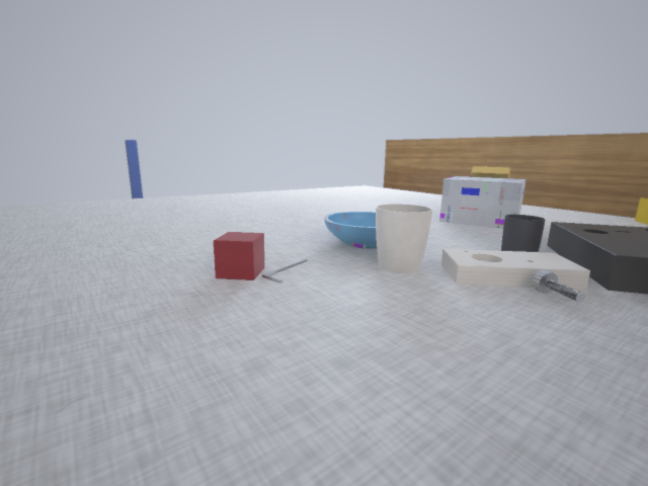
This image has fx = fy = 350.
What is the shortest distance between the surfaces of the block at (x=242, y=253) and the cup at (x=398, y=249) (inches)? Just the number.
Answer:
4.4
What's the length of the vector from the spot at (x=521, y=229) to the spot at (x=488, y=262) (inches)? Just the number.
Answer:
4.2
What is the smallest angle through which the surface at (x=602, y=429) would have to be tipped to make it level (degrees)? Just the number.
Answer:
0
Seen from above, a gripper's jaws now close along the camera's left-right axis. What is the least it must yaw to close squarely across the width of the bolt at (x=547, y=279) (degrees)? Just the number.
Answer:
10
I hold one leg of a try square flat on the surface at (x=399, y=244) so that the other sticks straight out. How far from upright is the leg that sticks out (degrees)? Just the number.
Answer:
83
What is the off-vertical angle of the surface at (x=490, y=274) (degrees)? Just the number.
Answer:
0
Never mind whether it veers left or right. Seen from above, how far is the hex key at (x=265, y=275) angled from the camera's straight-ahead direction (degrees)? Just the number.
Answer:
35
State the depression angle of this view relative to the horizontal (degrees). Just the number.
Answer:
14
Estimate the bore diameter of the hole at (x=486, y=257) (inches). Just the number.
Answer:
1.1
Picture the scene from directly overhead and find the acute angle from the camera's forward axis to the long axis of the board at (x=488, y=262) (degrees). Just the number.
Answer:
85
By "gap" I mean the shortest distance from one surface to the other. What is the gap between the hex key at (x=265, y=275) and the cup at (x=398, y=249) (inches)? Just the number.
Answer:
3.0
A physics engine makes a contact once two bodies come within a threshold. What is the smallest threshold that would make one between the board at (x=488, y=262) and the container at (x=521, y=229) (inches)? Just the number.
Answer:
1.4
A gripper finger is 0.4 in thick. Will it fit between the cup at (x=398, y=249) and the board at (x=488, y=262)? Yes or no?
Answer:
yes
